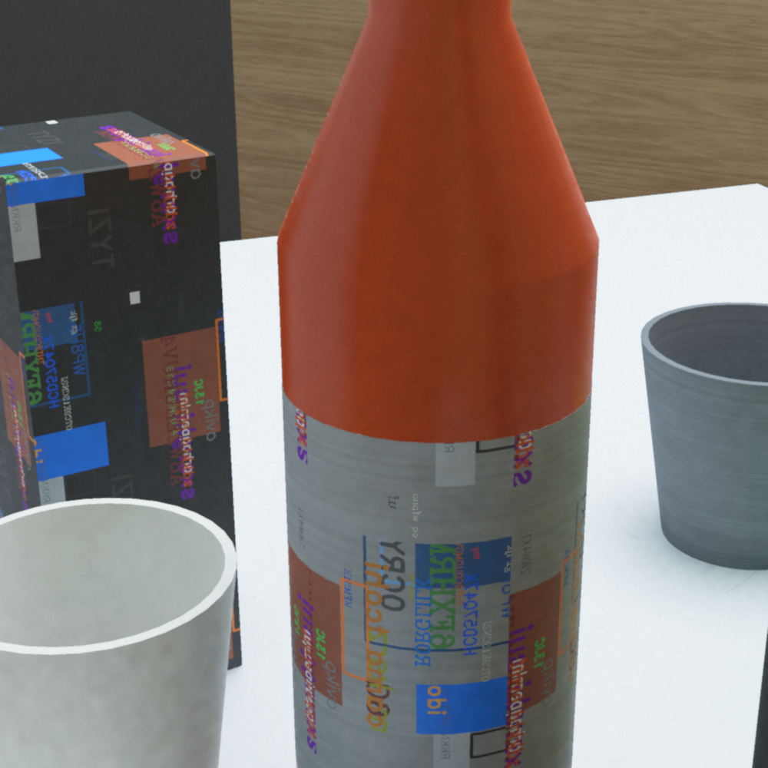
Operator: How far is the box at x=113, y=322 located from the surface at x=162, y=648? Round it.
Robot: 12 cm.
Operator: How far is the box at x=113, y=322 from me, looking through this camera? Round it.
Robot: 44 cm.
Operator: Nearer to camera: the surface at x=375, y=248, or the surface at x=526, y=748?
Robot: The surface at x=375, y=248.
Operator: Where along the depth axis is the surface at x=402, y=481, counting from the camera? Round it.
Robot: 33 cm.
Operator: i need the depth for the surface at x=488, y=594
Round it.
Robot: 34 cm.
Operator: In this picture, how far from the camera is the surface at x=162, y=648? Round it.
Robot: 35 cm.
